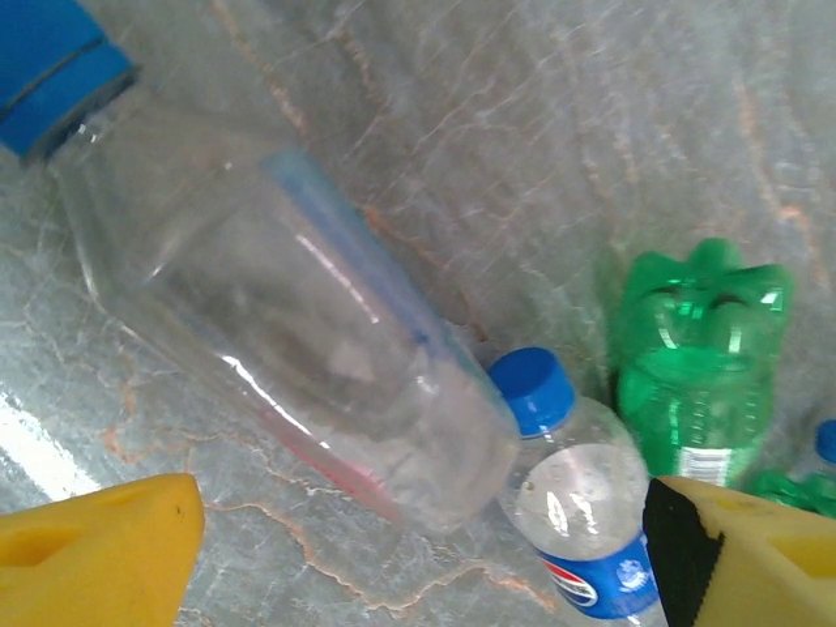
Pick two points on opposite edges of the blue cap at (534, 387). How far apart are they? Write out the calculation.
True size ≈ 3.1 cm
Opposite edges: (515, 351), (555, 425)
Apparent size = √((555 − 515)² + (425 − 351)²) = 84 px
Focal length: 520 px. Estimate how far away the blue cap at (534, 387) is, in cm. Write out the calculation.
Depth = focal length × true size ÷ apparent size = 520 × 3.1 ÷ 84 = 19.2 cm
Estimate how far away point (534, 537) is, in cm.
19.8
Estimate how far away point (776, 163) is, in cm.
27.5
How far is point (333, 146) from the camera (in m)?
0.16
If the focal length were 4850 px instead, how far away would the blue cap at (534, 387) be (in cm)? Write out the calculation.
Depth = focal length × true size ÷ apparent size = 4850 × 3.1 ÷ 84 = 179.0 cm
